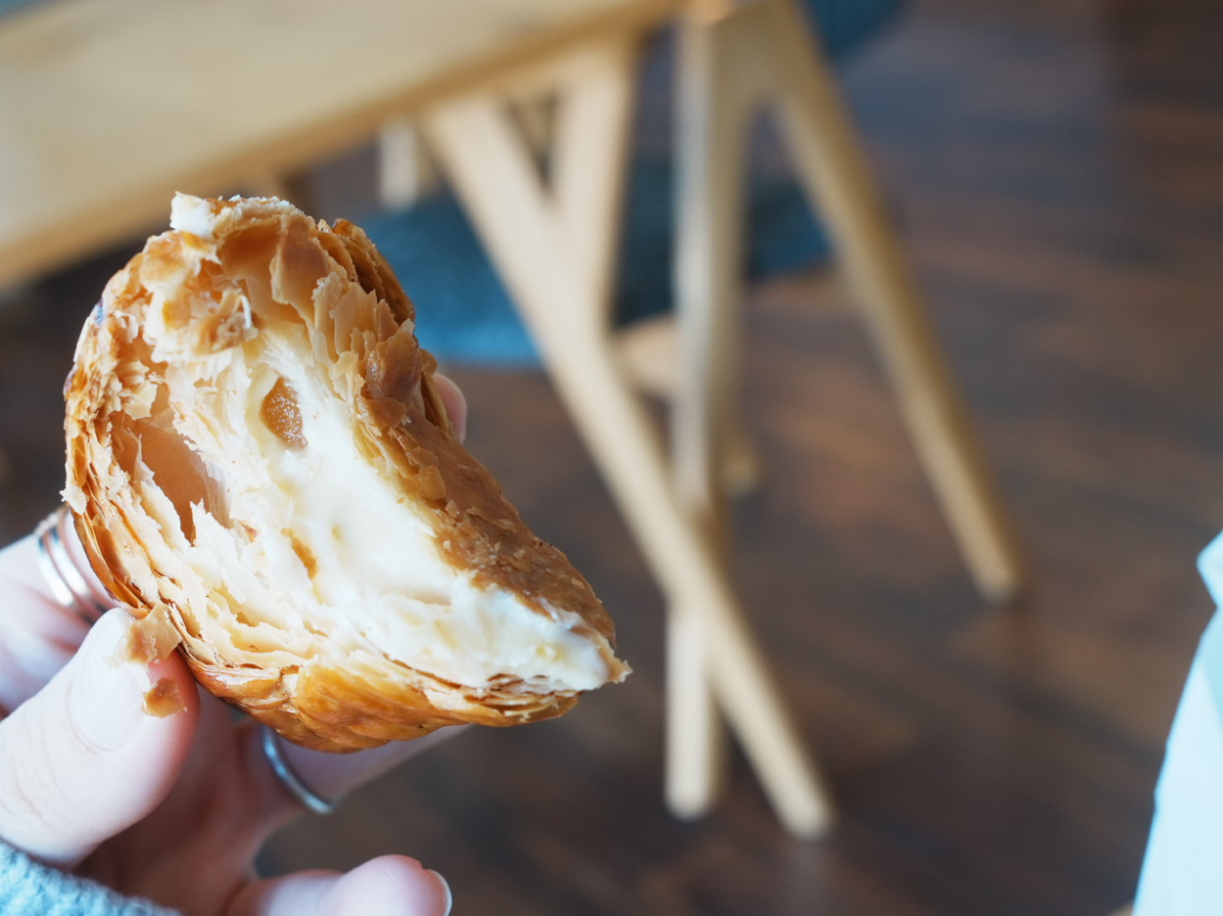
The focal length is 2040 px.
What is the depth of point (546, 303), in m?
1.551
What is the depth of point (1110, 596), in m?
1.939
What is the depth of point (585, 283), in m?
1.511
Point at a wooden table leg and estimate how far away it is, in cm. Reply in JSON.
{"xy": [612, 405], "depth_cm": 156.6}
